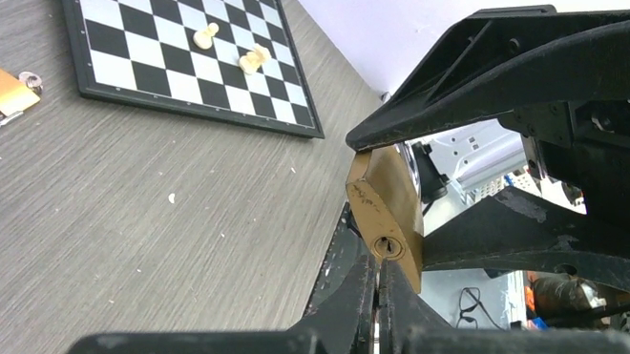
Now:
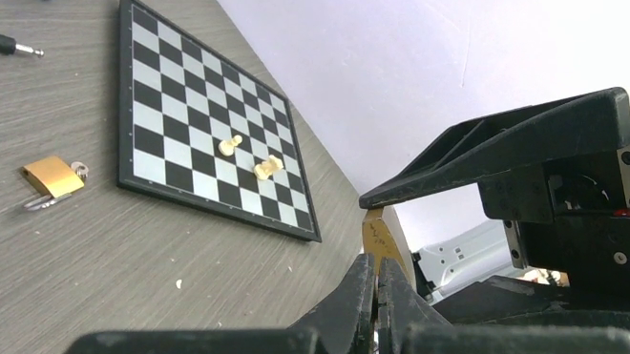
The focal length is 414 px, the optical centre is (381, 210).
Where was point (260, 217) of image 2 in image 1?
[252, 116]
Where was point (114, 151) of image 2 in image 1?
[68, 54]
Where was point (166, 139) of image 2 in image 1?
[128, 35]
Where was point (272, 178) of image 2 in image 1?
[261, 71]
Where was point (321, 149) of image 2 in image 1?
[317, 31]
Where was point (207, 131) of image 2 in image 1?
[177, 20]
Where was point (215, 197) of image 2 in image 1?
[197, 99]
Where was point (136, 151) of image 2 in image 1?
[93, 52]
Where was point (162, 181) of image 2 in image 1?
[132, 86]
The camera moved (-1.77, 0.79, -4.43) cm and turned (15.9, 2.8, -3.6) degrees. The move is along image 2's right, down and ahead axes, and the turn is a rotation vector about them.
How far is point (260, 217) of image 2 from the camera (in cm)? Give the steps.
Same point in image 1: (252, 116)
Lens distortion: small
With the camera's turn undone = (252, 116) rotated by (-15.9, -2.8, 3.6) degrees = (236, 223)
Shift in x = 236 - 260 = -24 px
Pixels from centre = 236 - 381 = -145 px
Depth = (focal length * move right - pixels from centre * move ahead) / shift = (414 * (-1.77) - (-145) * (-4.43)) / (-24) = (-732.78 - 642.35) / (-24) = -1375.13 / (-24) = 57.3 cm
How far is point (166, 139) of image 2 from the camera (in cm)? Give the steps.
Same point in image 1: (128, 35)
Lens distortion: small
With the camera's turn undone = (128, 35) rotated by (-15.9, -2.8, 3.6) degrees = (128, 141)
Shift in x = 128 - 166 = -38 px
Pixels from centre = 128 - 381 = -253 px
Depth = (focal length * move right - pixels from centre * move ahead) / shift = (414 * (-1.77) - (-253) * (-4.43)) / (-38) = (-732.78 - 1120.79) / (-38) = -1853.57 / (-38) = 48.8 cm
